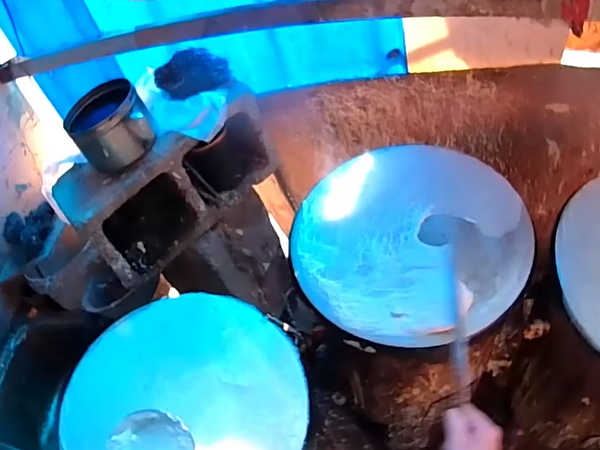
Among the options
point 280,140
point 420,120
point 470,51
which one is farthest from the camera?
point 280,140

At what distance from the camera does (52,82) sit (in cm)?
109.6

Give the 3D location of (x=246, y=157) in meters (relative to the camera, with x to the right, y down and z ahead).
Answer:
(-0.103, -0.131, 0.945)

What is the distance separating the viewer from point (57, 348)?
3.908 feet

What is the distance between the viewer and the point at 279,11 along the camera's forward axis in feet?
2.627

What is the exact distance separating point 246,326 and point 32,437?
724 millimetres

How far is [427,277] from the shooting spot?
2.200 ft

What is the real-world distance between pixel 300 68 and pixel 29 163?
76.1cm

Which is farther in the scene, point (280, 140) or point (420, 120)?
point (280, 140)

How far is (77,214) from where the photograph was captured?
734 millimetres

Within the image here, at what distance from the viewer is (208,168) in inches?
35.27

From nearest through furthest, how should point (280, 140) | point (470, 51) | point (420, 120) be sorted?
point (470, 51) < point (420, 120) < point (280, 140)

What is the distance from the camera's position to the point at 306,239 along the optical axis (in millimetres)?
769

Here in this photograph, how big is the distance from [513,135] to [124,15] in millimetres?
858

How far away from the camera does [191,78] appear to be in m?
0.828

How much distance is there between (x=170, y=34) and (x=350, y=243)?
0.531m

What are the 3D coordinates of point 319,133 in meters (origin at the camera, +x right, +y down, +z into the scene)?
(0.046, -0.205, 1.085)

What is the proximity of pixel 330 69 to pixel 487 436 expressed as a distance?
75.1cm

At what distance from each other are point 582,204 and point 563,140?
359mm

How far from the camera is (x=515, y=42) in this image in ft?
2.668

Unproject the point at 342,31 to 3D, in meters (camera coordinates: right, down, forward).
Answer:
(0.085, -0.368, 0.883)

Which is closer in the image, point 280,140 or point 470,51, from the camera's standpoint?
point 470,51

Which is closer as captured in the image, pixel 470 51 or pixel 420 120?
pixel 470 51
